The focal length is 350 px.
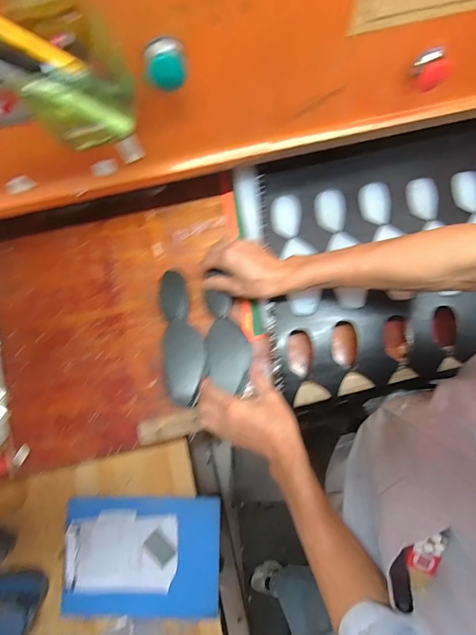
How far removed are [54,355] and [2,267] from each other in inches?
7.43

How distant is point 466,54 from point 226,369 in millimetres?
530

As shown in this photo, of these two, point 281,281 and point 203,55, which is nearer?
point 203,55

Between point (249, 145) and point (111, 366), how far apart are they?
40.6cm

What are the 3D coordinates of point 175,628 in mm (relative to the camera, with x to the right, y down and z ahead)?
(-123, 611, 652)

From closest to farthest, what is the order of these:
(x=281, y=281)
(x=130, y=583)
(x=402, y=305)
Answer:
(x=281, y=281)
(x=402, y=305)
(x=130, y=583)

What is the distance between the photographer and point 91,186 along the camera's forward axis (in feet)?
1.65

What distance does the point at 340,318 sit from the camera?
53.9cm

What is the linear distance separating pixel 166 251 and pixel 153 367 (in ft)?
0.67

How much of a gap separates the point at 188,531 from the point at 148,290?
1.678ft

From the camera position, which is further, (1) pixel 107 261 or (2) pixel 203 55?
(1) pixel 107 261

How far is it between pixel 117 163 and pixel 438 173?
54.3 centimetres

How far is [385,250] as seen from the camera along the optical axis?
0.42m

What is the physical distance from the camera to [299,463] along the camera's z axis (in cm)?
42.4

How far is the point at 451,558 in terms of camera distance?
267mm

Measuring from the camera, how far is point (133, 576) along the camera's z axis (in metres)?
0.68

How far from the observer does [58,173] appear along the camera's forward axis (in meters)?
0.49

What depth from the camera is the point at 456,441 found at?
30.3 cm

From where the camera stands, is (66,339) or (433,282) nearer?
(433,282)

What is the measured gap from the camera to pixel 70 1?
0.997ft

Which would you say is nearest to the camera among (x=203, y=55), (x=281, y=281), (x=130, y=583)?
(x=203, y=55)

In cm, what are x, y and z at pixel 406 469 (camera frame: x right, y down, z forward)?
(18.1, 16.3, 36.1)

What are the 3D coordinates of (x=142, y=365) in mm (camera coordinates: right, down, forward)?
(-158, 80, 574)
